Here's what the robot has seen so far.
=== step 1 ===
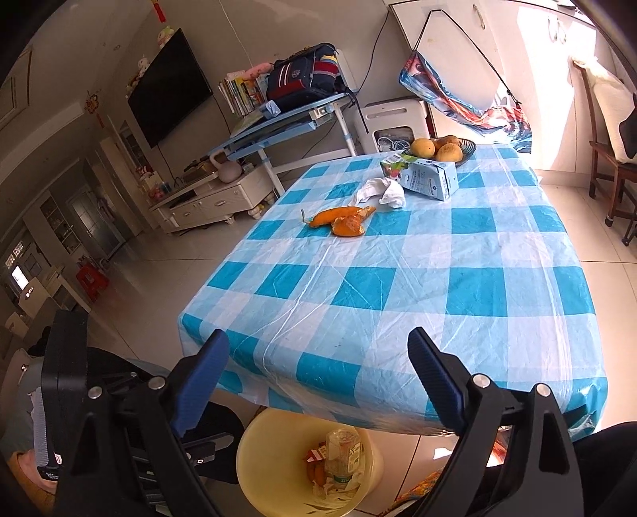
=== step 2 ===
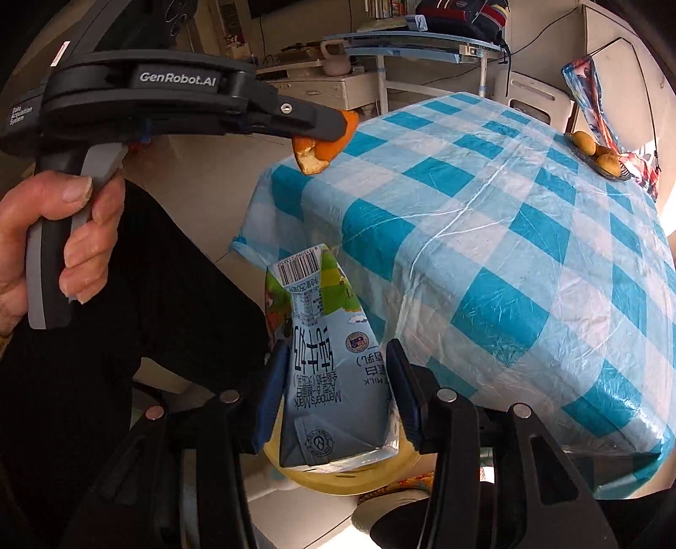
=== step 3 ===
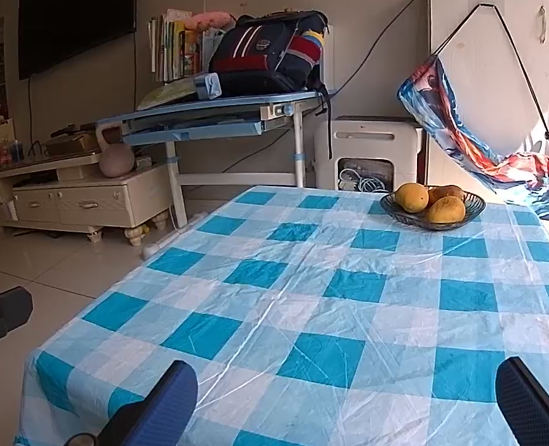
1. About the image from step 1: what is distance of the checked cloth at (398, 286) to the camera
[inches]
8.9
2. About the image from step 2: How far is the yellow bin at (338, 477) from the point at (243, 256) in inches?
12.8
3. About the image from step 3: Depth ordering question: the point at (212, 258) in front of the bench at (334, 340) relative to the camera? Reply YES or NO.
NO
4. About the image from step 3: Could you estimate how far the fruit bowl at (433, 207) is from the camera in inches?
18.8
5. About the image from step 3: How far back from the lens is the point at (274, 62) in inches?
41.8
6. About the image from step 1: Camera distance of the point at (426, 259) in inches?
9.4
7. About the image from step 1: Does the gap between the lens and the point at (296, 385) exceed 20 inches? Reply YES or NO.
NO
